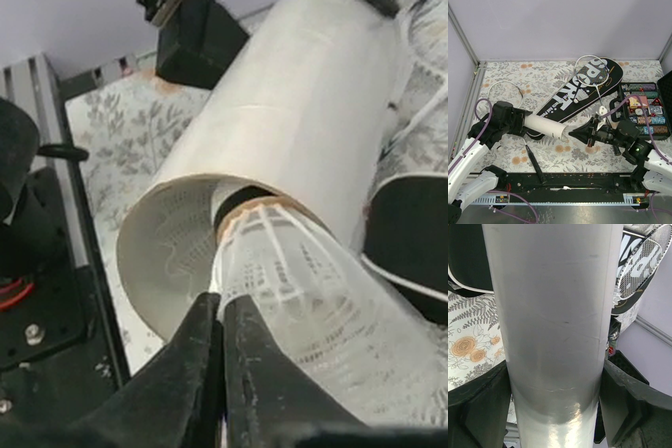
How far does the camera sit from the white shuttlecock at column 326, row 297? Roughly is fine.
17 centimeters
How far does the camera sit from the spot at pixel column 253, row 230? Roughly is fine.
17 centimeters
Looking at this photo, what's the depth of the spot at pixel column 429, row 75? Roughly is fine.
58 centimeters
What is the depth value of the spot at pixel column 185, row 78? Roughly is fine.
34 centimeters
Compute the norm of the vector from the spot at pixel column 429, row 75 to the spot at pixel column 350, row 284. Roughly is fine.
45 centimeters
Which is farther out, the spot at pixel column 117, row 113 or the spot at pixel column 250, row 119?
The spot at pixel column 117, row 113
